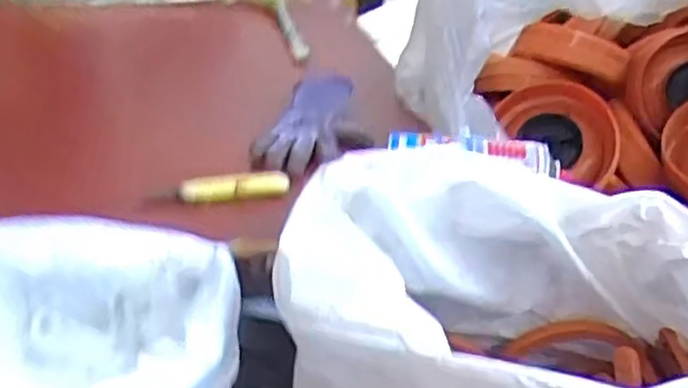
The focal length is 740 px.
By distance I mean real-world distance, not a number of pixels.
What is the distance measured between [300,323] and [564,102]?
1.445 ft

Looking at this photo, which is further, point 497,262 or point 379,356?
point 497,262

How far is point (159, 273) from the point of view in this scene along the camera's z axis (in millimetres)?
584

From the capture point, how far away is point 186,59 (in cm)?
140.7

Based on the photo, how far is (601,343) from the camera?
2.310 feet

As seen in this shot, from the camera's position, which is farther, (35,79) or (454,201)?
(35,79)

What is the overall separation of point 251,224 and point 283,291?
7.02 inches

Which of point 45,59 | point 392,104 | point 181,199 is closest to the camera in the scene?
point 181,199

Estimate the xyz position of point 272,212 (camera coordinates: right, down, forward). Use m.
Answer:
(-0.066, 0.017, 0.676)

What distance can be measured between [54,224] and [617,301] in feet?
1.586

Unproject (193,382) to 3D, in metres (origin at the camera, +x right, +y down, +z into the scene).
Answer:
(-0.105, 0.131, 0.512)

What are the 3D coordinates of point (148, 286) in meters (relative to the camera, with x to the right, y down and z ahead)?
(-0.155, 0.073, 0.582)

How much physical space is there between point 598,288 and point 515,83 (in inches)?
11.75

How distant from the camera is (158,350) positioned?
20.36 inches

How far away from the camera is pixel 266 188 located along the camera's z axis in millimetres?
675

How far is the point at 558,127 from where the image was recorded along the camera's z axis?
79.8cm

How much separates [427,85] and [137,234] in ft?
1.309

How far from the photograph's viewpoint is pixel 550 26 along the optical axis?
2.636ft

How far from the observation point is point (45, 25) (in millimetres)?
1463

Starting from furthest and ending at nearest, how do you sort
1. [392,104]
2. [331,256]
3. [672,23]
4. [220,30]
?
[220,30], [392,104], [672,23], [331,256]

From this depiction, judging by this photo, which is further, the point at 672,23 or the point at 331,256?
the point at 672,23

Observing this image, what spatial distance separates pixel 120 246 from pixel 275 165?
17.2 cm

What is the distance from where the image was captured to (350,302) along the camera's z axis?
544 mm
